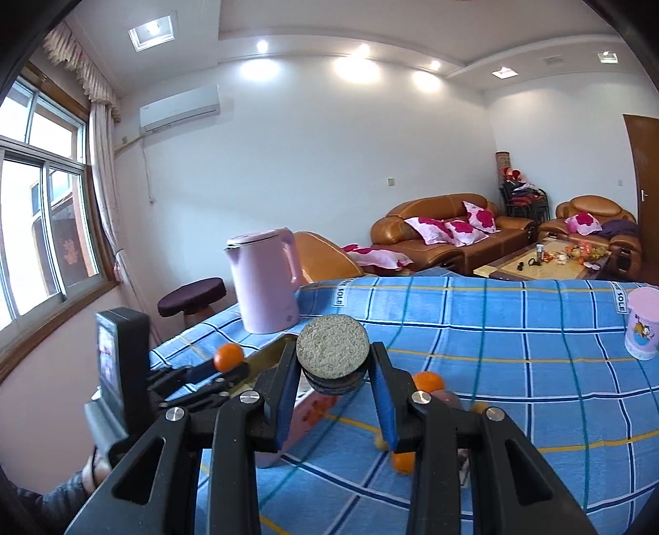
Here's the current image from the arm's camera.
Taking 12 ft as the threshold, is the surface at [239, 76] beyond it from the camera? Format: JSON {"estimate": false}
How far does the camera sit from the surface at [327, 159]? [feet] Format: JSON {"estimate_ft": 8}
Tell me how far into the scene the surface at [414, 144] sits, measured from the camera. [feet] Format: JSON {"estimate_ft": 9}
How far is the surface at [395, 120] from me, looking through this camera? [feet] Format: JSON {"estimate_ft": 8}
